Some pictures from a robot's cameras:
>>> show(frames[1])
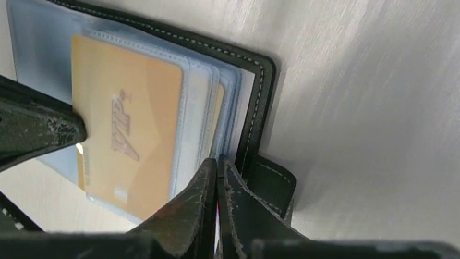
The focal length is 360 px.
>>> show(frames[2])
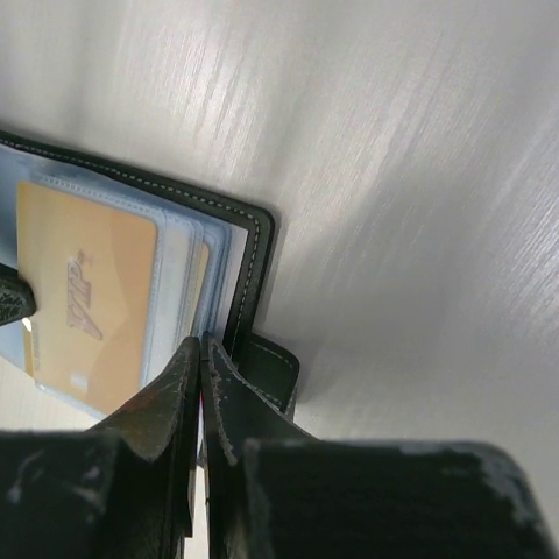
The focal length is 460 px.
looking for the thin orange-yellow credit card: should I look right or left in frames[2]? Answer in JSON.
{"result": "left"}
